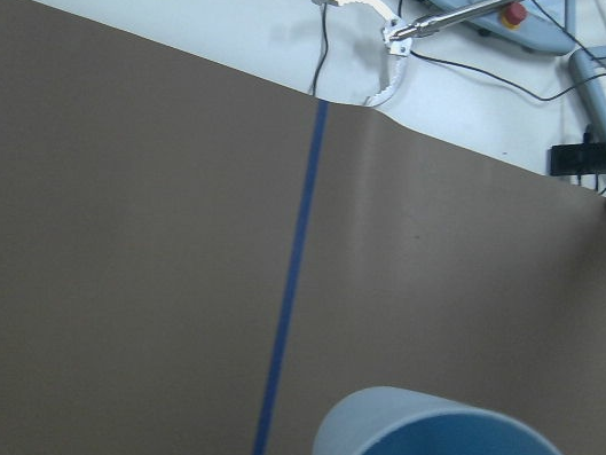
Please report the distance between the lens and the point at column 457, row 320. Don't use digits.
twenty inches

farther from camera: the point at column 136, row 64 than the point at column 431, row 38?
no

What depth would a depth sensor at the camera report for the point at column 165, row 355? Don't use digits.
sixteen inches

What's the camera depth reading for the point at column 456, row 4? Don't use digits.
thirty inches

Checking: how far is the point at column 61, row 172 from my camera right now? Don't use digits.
seventeen inches

